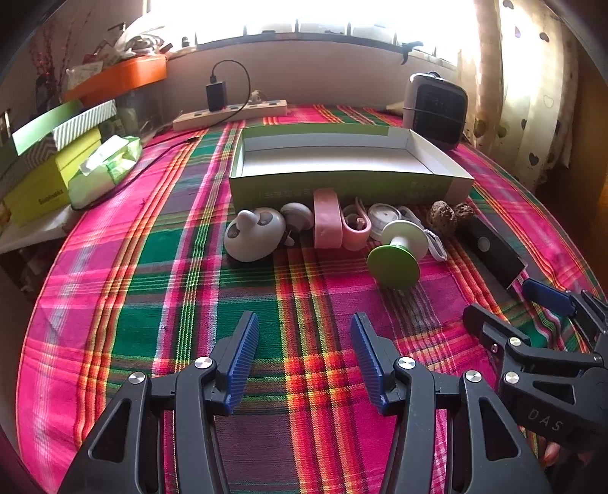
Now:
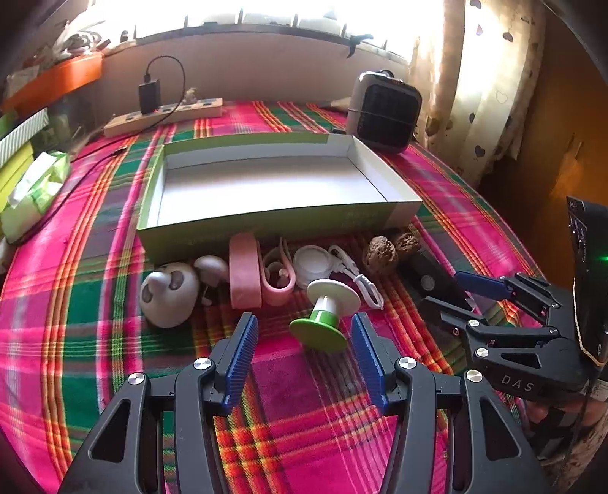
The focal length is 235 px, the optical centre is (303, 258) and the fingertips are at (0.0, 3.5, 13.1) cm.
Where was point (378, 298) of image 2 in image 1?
[442, 250]
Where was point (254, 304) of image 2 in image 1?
[334, 245]
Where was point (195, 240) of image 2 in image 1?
[281, 193]
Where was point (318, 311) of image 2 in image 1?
[394, 245]
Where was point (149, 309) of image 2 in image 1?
[234, 244]
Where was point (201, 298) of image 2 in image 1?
[286, 237]
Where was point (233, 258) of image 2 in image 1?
[317, 204]
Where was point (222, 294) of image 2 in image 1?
[302, 239]
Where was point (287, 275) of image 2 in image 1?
[364, 222]
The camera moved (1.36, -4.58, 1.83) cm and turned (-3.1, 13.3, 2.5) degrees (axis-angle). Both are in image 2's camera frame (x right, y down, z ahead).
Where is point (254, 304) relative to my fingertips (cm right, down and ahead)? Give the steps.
Match in image 1: (334, 245)
Lens distortion: small
Without the rotation = (334, 245) rotated by (3.1, -13.3, -2.5) degrees = (278, 232)
Parallax in y = 232 - 304 = -72 px
Pixels from centre = 232 - 258 = -26 px
Depth = (focal length * move down - pixels from centre * move ahead) / parallax = (235 * (-4.58) - (-26) * 1.83) / (-72) = (-1076.3 - (-47.58)) / (-72) = -1028.72 / (-72) = 14.3 cm
Right of the camera ~ -3.1 cm
Down from the camera ~ 2.9 cm
From the fingertips = (right, down, depth) - fingertips = (-3.1, 2.9, 14.3) - (0.0, 3.5, 13.1) = (-3.1, -0.6, 1.2) cm
Would the fingertips close on that exact spot? maybe
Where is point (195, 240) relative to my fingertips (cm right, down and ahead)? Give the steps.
Match in image 1: (281, 193)
Lens distortion: small
Without the rotation = (281, 193) rotated by (3.1, -13.3, -2.5) degrees = (219, 178)
Parallax in y = 178 - 240 = -62 px
Pixels from centre = 178 - 258 = -80 px
Depth = (focal length * move down - pixels from centre * move ahead) / parallax = (235 * (-4.58) - (-80) * 1.83) / (-62) = (-1076.3 - (-146.4)) / (-62) = -929.9 / (-62) = 15.0 cm
Right of the camera ~ -7.5 cm
Down from the camera ~ -1.2 cm
From the fingertips = (right, down, depth) - fingertips = (-7.5, -1.2, 15.0) - (0.0, 3.5, 13.1) = (-7.5, -4.7, 1.9) cm
Would the fingertips close on that exact spot? no
